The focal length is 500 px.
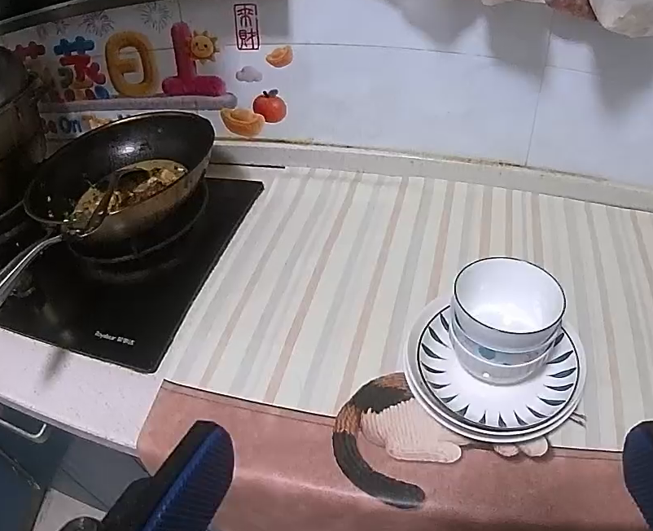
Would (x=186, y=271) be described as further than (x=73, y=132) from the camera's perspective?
No

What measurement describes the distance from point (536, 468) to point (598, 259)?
365 mm

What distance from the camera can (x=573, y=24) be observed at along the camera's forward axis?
0.594m

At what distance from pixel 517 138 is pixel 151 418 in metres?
0.678

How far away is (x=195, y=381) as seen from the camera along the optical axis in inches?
22.76

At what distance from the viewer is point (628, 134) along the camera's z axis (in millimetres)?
677

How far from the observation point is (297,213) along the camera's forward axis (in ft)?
2.615

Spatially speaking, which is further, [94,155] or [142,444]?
[94,155]

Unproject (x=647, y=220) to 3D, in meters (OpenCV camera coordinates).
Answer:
(0.546, -0.084, 0.727)

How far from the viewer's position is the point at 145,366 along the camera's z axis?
23.45 inches

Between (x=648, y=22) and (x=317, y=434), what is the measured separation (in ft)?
2.071

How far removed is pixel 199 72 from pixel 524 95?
0.557 metres

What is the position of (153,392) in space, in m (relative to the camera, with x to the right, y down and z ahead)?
(-0.216, 0.150, 0.572)

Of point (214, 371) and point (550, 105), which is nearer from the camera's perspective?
point (214, 371)

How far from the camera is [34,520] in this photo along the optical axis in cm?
115.1

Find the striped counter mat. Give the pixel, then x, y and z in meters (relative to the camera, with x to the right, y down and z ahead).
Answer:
(341, 267), at (0.021, 0.003, 0.700)

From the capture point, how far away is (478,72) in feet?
2.294

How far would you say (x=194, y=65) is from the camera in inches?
32.39
